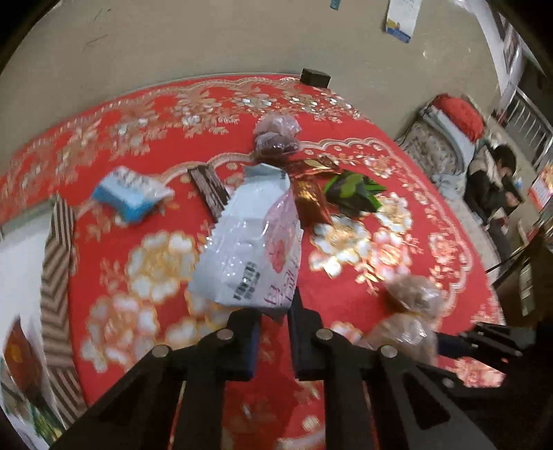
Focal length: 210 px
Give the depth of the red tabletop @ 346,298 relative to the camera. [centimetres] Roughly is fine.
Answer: 16
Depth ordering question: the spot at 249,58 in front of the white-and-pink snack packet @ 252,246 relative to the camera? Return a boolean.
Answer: False
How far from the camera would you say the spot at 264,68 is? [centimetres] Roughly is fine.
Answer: 41
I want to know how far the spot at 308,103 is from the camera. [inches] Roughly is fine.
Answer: 13
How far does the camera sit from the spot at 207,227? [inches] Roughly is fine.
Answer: 7
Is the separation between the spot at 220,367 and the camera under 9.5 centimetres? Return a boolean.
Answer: True
